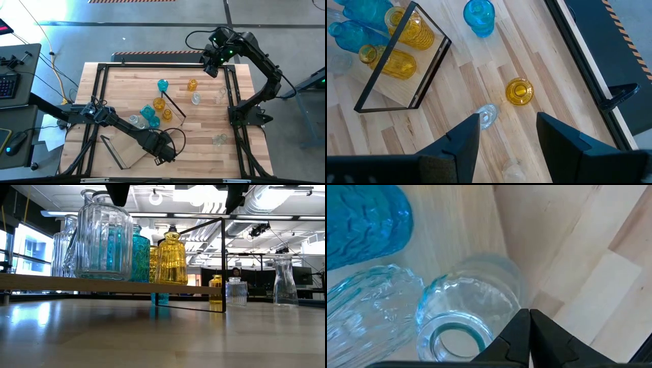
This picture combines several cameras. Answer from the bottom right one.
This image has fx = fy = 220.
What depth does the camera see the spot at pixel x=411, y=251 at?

Around 193 millimetres

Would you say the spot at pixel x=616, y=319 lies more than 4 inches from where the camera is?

Yes

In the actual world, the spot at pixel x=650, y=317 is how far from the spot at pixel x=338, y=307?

Around 277 millimetres

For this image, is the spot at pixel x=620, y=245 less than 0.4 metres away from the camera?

Yes

